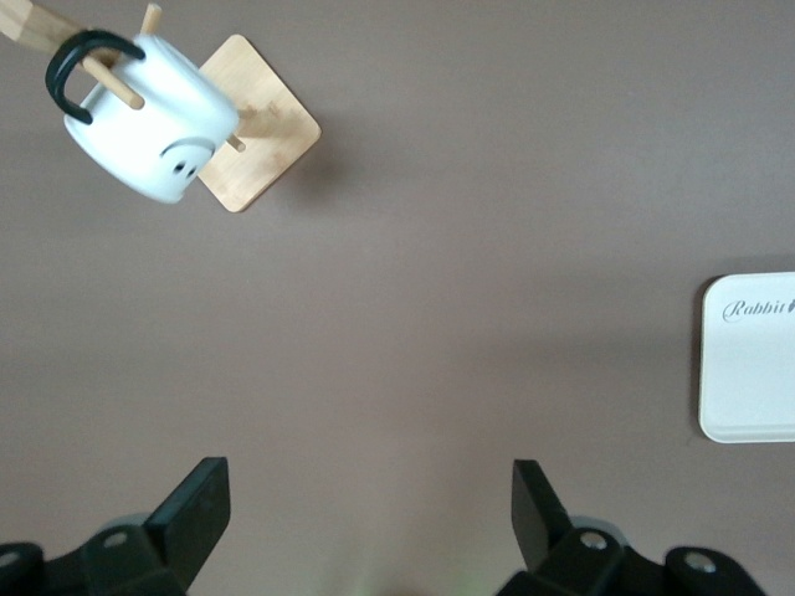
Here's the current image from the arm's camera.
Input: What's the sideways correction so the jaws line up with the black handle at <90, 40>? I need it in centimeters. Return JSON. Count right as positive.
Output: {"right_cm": -18.3}
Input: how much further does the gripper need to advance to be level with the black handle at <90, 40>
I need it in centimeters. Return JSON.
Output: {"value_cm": 15.1}
